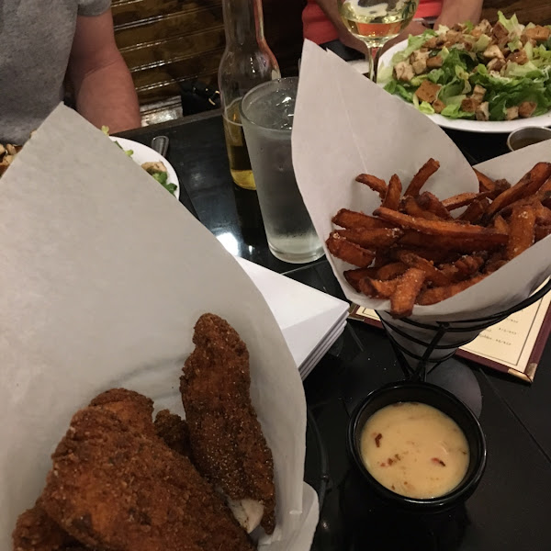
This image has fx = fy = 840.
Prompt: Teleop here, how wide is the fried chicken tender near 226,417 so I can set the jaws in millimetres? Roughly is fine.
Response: about 37 mm

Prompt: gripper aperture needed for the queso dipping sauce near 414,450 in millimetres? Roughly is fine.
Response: about 65 mm

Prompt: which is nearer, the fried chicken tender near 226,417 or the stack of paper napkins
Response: the fried chicken tender

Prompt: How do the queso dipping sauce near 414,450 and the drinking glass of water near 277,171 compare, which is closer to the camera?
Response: the queso dipping sauce

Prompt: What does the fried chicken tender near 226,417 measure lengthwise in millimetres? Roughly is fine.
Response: about 125 mm

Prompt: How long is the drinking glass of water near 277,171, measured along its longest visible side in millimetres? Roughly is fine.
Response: about 138 mm

